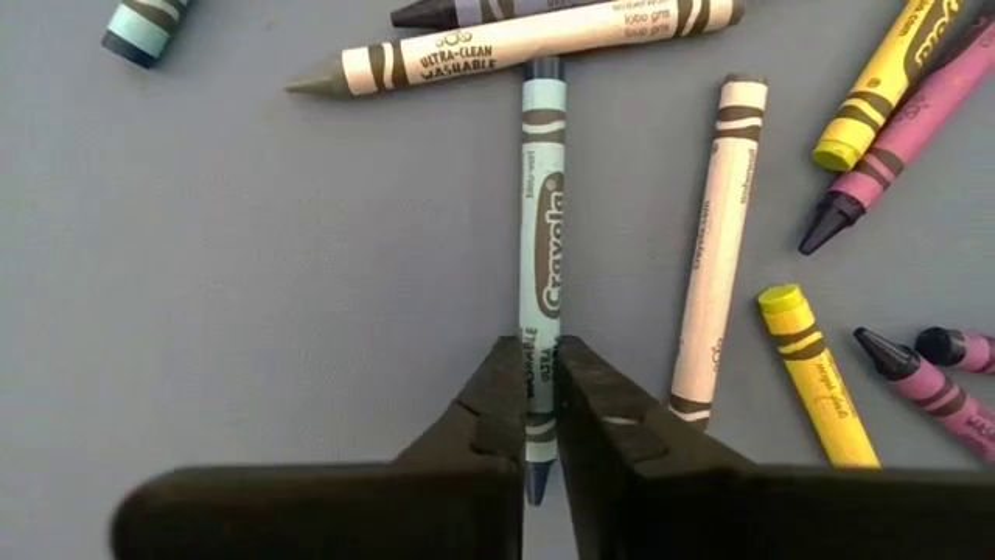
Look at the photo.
<question>i need the depth for the light blue crayon at x=541, y=234
Answer in cm. Tell me briefly.</question>
<answer>About 10.0 cm from the camera.</answer>
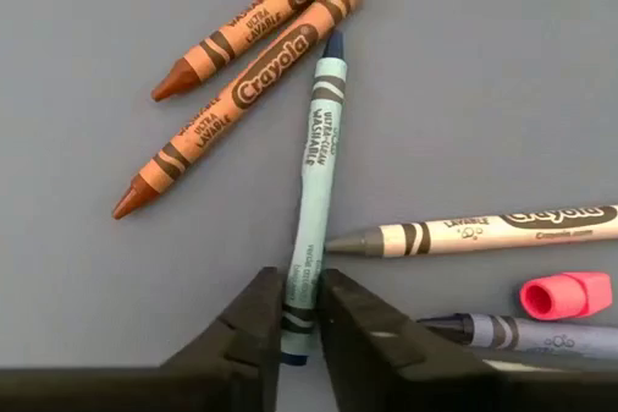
<question>i need the depth for the blue crayon at x=313, y=171
Answer in cm. Tell me briefly.</question>
<answer>About 9.9 cm from the camera.</answer>
